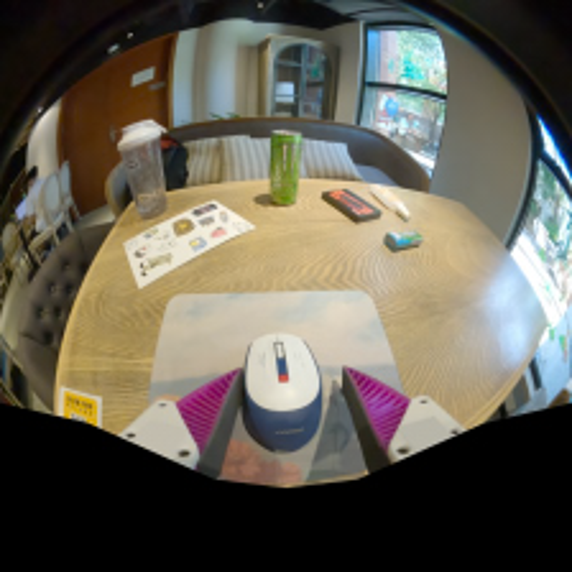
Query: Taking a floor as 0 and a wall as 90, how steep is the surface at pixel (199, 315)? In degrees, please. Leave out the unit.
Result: 1
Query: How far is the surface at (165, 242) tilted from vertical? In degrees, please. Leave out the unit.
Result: 89
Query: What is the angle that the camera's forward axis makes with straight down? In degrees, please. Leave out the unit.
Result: 42
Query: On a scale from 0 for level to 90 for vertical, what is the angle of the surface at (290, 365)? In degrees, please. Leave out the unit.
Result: 17
